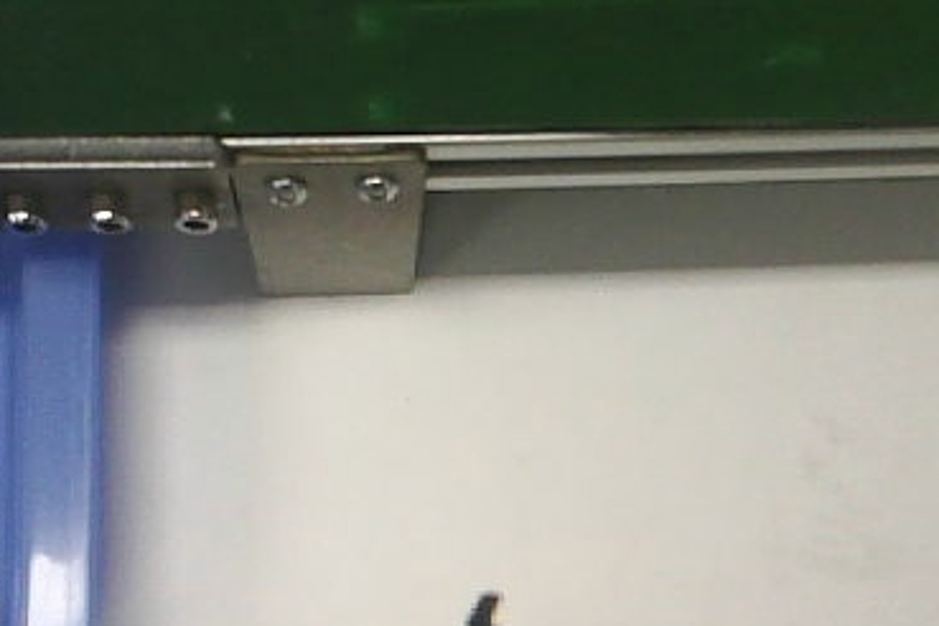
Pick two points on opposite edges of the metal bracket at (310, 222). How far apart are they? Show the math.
True span: about 3.4 cm
Edge pixels: (243, 222), (421, 222)
Span in the image = 421 - 243 = 178 px
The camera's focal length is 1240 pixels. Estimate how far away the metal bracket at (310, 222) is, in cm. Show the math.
Depth = focal length * true span / span in the image = 1240 * 3.4 / 178 = 23.7 cm
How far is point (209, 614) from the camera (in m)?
0.264
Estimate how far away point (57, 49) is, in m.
0.212
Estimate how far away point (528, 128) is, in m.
0.215
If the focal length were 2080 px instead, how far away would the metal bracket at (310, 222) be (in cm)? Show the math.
Depth = focal length * true span / span in the image = 2080 * 3.4 / 178 = 39.7 cm
